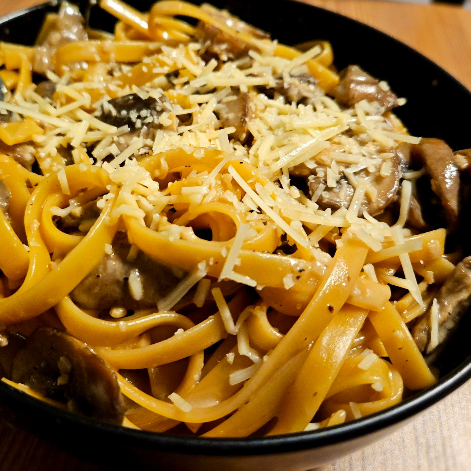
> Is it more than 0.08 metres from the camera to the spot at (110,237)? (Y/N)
Y
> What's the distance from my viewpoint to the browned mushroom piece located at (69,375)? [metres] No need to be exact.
approx. 0.15 metres
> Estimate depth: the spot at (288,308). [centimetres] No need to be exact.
approx. 16 centimetres
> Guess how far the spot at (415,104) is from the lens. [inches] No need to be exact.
approx. 9 inches
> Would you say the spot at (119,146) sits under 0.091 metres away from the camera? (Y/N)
N
